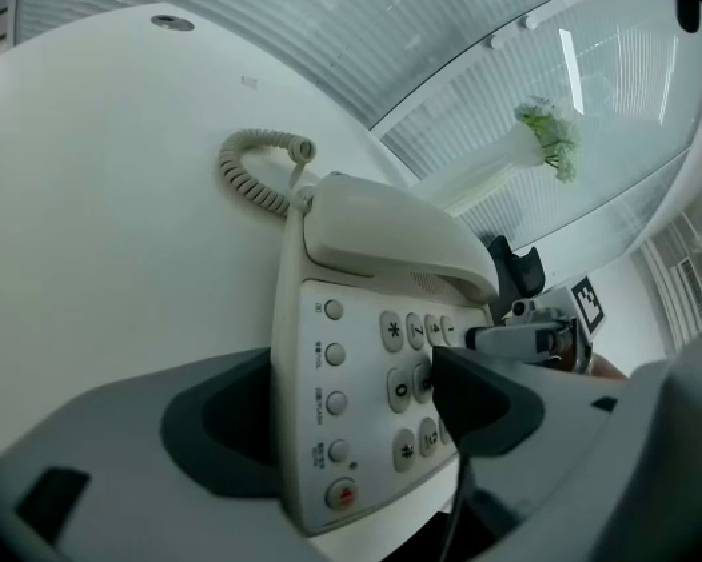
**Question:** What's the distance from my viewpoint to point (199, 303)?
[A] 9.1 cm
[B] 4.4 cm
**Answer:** A

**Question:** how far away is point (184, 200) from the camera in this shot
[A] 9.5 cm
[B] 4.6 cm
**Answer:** A

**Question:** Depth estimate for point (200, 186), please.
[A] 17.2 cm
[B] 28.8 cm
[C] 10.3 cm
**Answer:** C

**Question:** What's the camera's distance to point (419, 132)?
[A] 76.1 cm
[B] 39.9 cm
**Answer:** B

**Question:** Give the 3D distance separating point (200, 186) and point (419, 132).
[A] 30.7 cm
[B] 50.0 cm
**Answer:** B

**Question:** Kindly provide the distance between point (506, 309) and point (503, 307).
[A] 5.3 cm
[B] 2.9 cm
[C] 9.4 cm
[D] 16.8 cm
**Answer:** B

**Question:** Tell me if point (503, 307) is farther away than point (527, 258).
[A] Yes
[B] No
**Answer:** A

